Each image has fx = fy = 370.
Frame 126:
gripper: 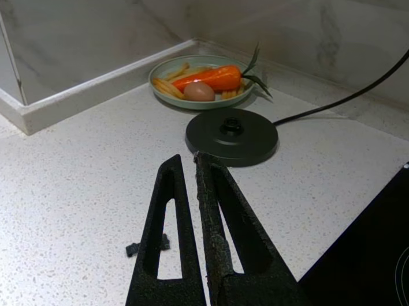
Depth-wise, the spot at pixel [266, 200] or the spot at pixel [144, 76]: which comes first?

spot at pixel [266, 200]

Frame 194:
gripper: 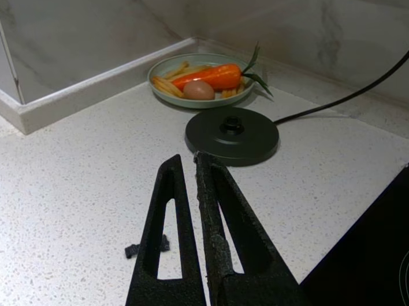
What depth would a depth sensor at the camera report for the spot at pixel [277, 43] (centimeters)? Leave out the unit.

68.7

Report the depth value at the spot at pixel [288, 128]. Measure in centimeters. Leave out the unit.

60.7

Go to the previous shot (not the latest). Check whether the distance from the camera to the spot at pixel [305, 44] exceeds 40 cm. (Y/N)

Y

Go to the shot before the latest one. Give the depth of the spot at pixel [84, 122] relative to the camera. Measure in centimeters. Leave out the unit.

61.5

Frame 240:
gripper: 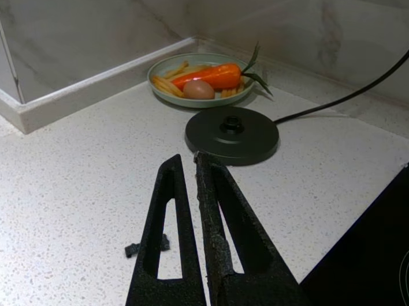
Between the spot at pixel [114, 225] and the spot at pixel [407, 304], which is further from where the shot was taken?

spot at pixel [114, 225]

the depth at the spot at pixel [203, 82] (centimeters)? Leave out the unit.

64.2

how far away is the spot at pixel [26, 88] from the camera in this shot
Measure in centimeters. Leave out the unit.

55.4

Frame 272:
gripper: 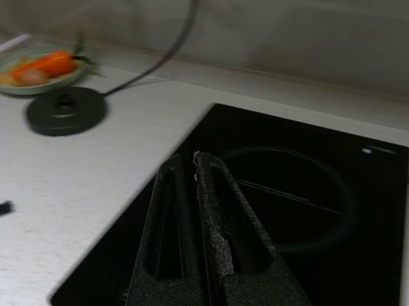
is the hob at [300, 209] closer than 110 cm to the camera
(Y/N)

Y

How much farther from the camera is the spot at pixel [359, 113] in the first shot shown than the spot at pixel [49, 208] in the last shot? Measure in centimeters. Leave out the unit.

19.0

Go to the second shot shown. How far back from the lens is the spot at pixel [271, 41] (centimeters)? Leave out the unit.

69.5

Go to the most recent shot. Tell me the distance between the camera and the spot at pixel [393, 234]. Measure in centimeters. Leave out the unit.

43.2

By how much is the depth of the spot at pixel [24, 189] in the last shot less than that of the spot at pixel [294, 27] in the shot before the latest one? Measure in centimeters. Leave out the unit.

18.6

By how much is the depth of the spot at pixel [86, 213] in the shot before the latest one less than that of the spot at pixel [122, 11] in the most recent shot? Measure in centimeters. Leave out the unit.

25.5

